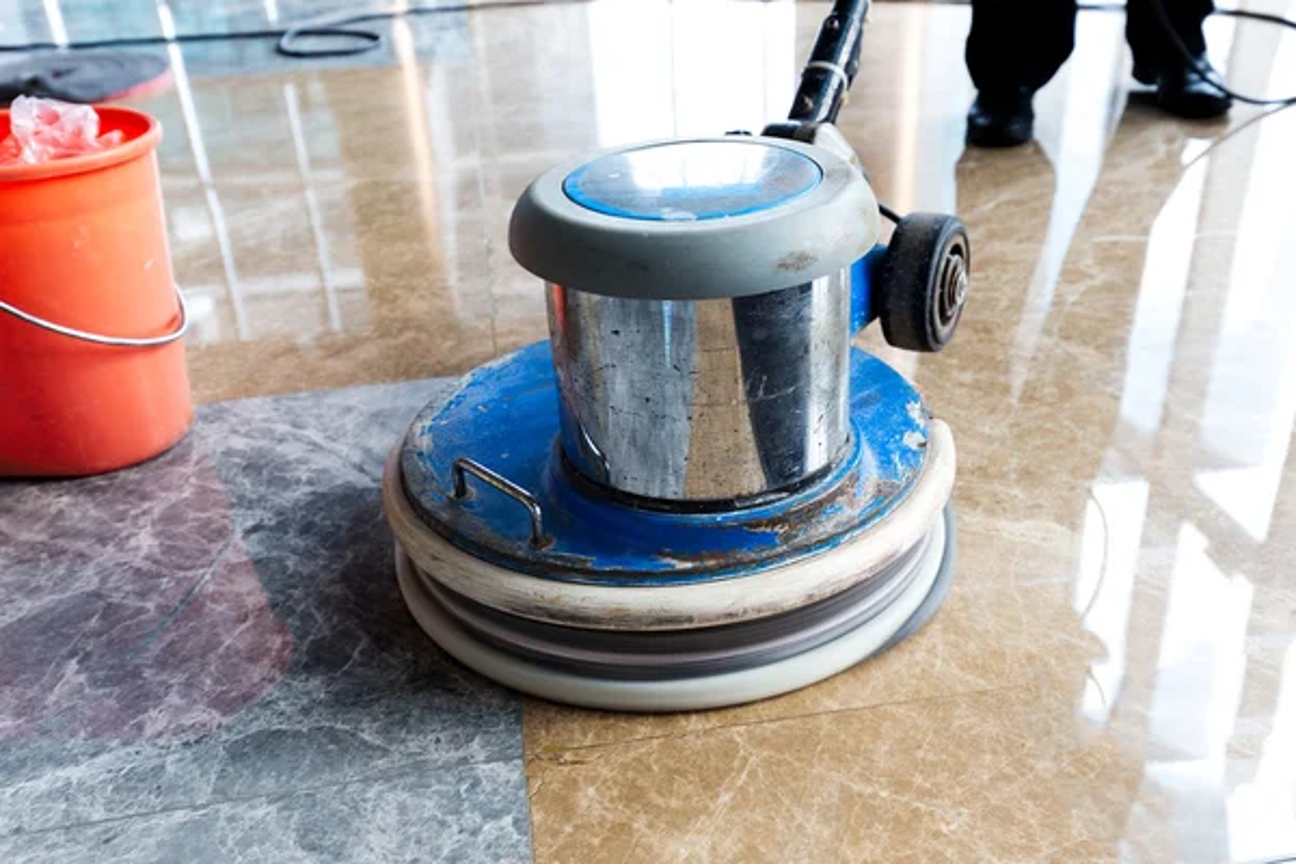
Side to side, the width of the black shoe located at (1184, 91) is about 0.3 ft.
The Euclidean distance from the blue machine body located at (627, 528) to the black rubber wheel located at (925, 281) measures 1.1 ft.
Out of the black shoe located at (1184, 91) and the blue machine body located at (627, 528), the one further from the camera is the black shoe.
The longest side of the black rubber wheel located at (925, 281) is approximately 0.4 ft.
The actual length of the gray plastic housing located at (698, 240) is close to 0.9 ft.
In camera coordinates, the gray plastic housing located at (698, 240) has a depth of 4.5 ft.
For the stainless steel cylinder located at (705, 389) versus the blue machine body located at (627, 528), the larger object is the blue machine body.
